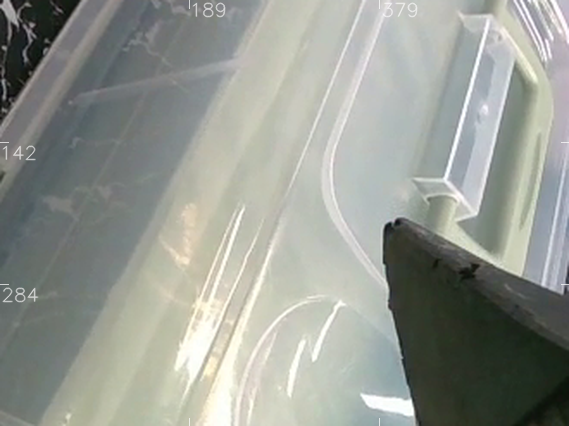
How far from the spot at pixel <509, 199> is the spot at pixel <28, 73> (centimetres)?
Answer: Roughly 25.2 cm
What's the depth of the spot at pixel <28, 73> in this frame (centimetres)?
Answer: Roughly 35.1 cm
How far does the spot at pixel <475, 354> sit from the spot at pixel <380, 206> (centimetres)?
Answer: Roughly 10.9 cm
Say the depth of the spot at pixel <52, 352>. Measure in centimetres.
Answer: Roughly 14.9 cm
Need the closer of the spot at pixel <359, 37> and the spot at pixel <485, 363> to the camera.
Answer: The spot at pixel <485, 363>
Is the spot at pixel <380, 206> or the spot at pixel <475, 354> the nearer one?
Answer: The spot at pixel <475, 354>
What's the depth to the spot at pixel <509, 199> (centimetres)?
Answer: Roughly 25.2 cm
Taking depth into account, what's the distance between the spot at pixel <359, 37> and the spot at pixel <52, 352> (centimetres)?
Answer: Roughly 13.1 cm
